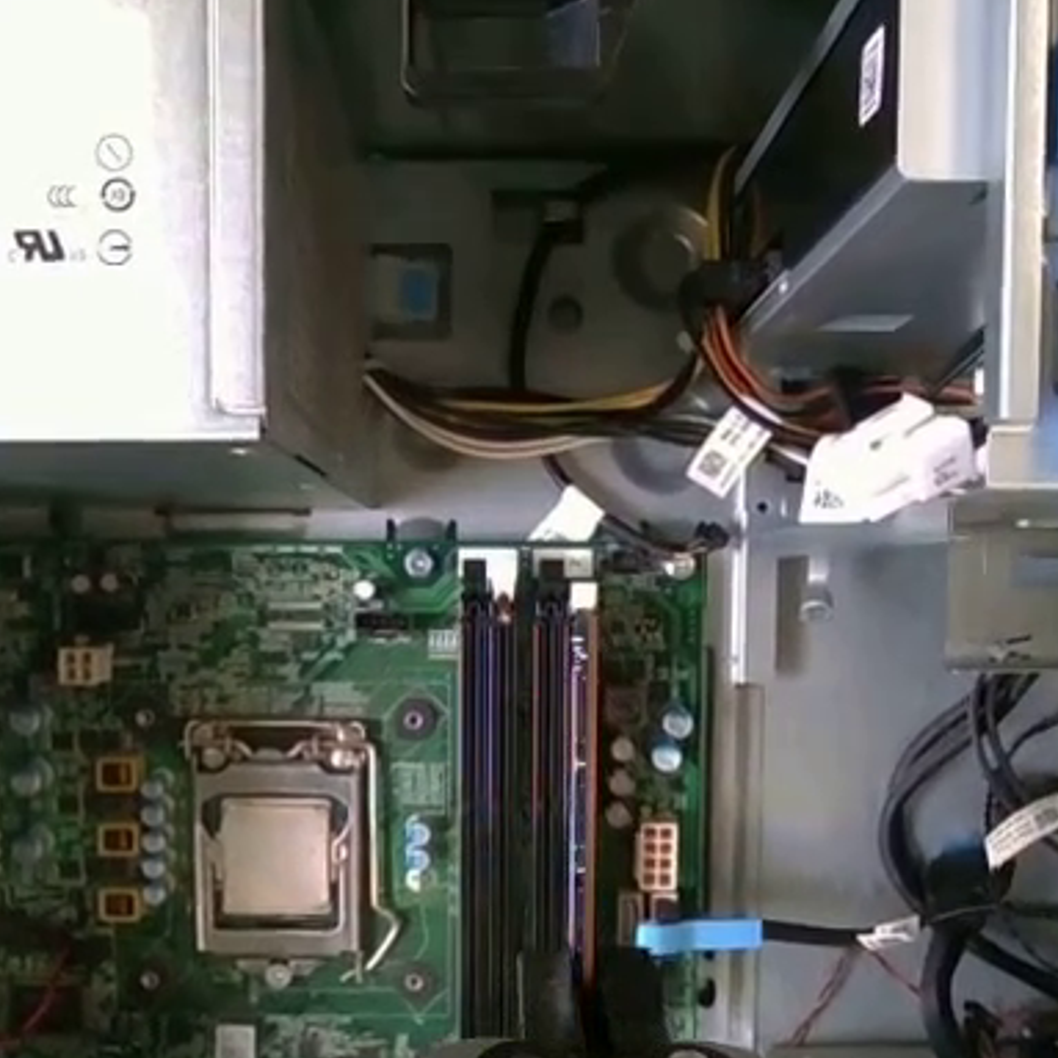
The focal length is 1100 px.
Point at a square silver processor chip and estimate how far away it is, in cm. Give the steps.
Location: (272, 863)
Endpoints: (274, 799), (274, 918)
Size in pixels = 918 − 799 = 119 px
Real size ≈ 3.3 cm
Distance from the camera = focal length × real size ÷ size in pixels = 1100 × 3.3 ÷ 119 = 30.5 cm
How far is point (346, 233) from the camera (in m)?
0.260
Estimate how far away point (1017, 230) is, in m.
0.152
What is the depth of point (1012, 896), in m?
0.320
